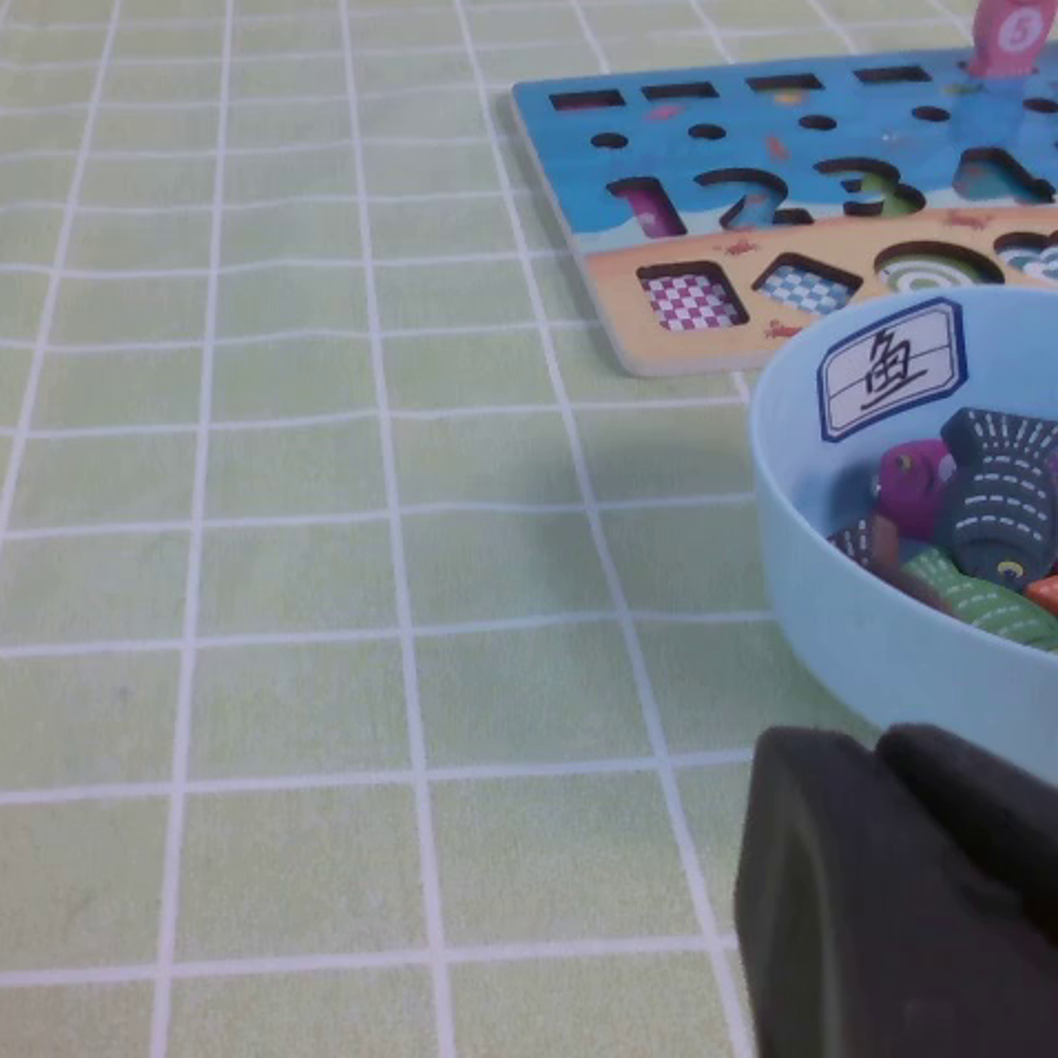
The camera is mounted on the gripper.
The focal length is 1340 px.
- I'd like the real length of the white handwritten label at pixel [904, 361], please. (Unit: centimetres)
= 3.6
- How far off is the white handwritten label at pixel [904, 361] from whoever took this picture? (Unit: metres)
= 0.308
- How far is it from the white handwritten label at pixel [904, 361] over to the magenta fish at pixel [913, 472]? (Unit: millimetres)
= 25
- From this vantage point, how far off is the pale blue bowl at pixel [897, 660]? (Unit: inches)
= 9.5
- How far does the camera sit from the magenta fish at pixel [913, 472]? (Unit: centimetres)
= 30.5
